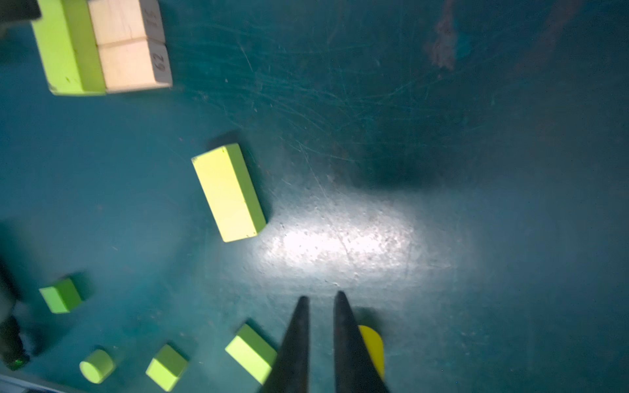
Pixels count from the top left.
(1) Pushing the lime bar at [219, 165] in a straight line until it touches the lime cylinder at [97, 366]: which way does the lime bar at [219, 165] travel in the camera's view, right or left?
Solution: Left
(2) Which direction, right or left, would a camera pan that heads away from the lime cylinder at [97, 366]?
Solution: Right
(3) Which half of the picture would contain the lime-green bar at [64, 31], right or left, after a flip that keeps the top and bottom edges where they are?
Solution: Right
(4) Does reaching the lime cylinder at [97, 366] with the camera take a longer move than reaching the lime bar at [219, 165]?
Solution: Yes
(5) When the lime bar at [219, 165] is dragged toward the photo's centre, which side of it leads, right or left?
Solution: Right
